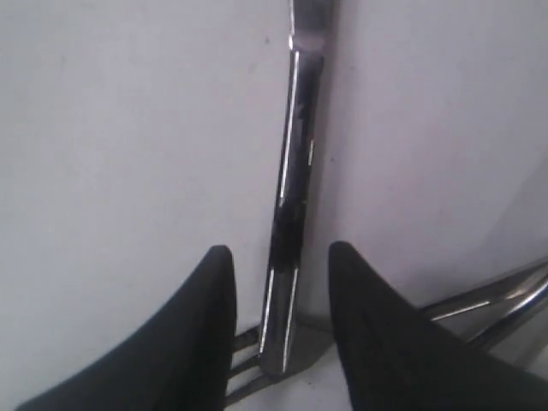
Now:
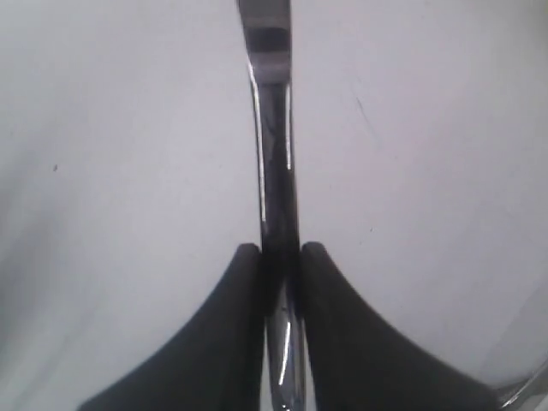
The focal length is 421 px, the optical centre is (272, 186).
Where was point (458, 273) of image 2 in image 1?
[445, 66]
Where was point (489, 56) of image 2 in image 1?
out of view
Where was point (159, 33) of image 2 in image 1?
out of view
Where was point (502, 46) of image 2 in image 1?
out of view
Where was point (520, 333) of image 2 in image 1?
out of view
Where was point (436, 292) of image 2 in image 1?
[406, 109]
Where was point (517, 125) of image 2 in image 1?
out of view
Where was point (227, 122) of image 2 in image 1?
out of view
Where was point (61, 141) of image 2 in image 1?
out of view
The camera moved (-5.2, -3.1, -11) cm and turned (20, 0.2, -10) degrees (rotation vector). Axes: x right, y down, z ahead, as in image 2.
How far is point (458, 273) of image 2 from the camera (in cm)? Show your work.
Same point in image 1: (445, 66)
Lens distortion: small
Corrected for the turn = (445, 66) rotated by (-20, -0.2, 10) degrees = (444, 246)
Shift in y = 246 − 273 = -27 px
Pixels from centre = 246 − 186 = 60 px
Depth = (focal length × move down − pixels from centre × move ahead) ÷ shift = (421 × (-3.1) − 60 × (-11)) ÷ (-27) = (-1305.1 − (-660)) ÷ (-27) = -645.1 ÷ (-27) = 23.9 cm
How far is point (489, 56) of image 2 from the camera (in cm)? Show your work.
Same point in image 1: out of view, so can't triangulate
Depth by eye ≈ 26.3 cm
